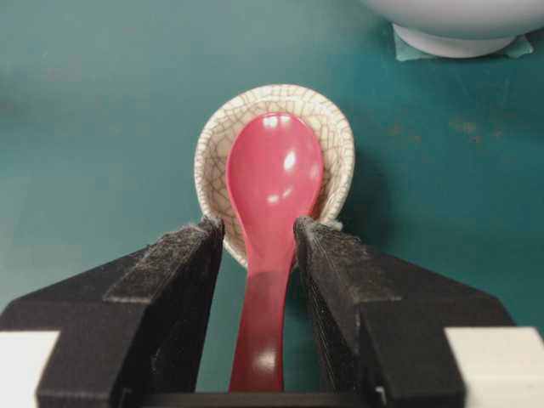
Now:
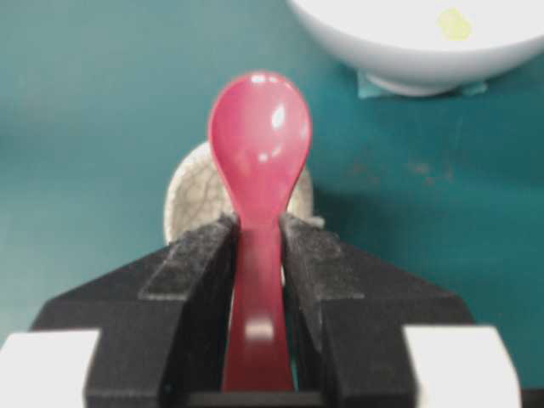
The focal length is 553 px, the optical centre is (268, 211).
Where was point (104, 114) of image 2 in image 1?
[131, 82]
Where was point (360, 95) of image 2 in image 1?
[398, 59]
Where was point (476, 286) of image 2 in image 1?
[533, 245]
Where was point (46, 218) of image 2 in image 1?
[68, 182]
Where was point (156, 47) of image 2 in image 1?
[185, 20]
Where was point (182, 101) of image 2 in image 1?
[210, 69]
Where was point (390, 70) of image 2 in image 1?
[433, 12]
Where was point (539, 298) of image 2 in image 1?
out of view
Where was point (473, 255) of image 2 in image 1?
[527, 213]
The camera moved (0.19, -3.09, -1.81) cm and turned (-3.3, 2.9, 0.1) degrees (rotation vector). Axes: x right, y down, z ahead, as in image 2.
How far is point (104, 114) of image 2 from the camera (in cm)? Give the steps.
Same point in image 1: (131, 82)
Lens distortion: small
Corrected for the turn = (131, 82) rotated by (3.3, -2.9, -0.1) degrees = (98, 46)
Shift in y = 46 - 114 = -68 px
Pixels from centre = 46 - 211 = -165 px
Depth = (focal length * move down - pixels from centre * move ahead) / shift = (553 * (-3.09) - (-165) * (-1.81)) / (-68) = (-1708.77 - 298.65) / (-68) = -2007.42 / (-68) = 29.5 cm
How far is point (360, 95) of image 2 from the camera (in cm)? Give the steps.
Same point in image 1: (398, 59)
Lens distortion: small
Corrected for the turn = (398, 59) rotated by (3.3, -2.9, -0.1) degrees = (371, 26)
Shift in y = 26 - 95 = -69 px
Pixels from centre = 26 - 211 = -185 px
Depth = (focal length * move down - pixels from centre * move ahead) / shift = (553 * (-3.09) - (-185) * (-1.81)) / (-69) = (-1708.77 - 334.85) / (-69) = -2043.62 / (-69) = 29.6 cm
